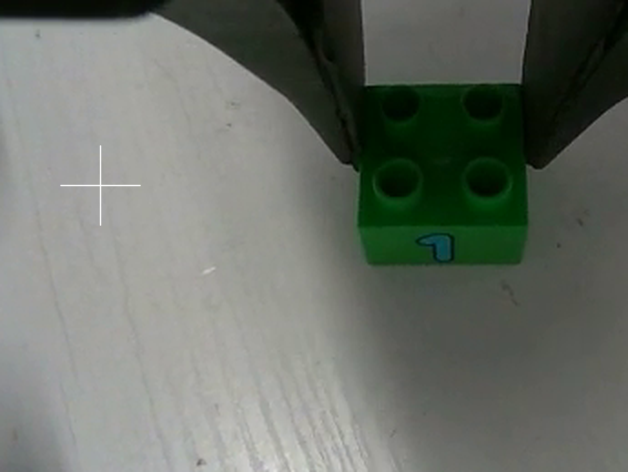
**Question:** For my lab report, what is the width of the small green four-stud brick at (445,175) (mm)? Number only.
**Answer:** 31

